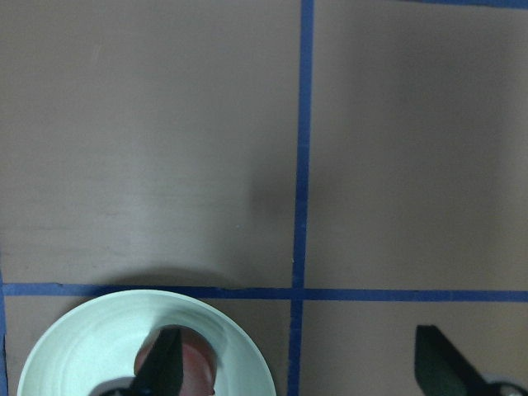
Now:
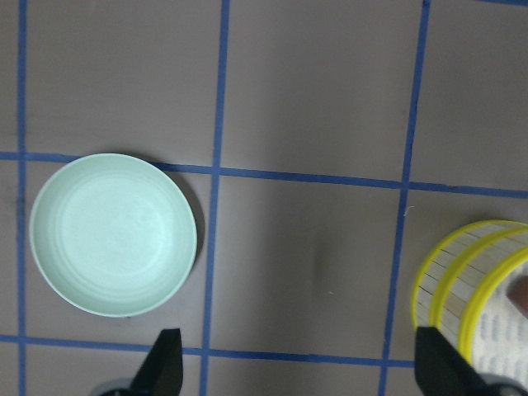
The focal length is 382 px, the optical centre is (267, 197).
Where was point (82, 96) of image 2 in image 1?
[85, 193]
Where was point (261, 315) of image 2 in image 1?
out of view
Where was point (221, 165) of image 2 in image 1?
[305, 286]
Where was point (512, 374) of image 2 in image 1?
out of view
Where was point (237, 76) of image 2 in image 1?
[327, 150]
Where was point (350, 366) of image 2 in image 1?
out of view
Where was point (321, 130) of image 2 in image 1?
[455, 225]
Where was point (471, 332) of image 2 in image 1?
out of view
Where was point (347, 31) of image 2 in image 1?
[496, 74]
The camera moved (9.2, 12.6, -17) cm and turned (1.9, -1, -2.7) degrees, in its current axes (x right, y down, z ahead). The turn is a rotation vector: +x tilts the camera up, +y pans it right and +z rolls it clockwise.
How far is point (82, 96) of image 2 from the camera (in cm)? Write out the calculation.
Match in image 1: (85, 193)
Lens distortion: small
With the camera's turn undone = (85, 193) rotated by (-1.9, 1, 2.7) degrees = (93, 197)
Shift in y = 197 - 96 = 101 px
Pixels from centre = 197 - 197 = 0 px
Depth = (focal length * move down - pixels from centre * move ahead) / shift = (382 * 12.6 - 0 * (-17)) / 101 = (4813.2 - 0) / 101 = 4813.2 / 101 = 47.7 cm
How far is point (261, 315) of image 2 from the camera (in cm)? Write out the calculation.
Match in image 1: out of view, so can't triangulate
Depth: about 50.5 cm
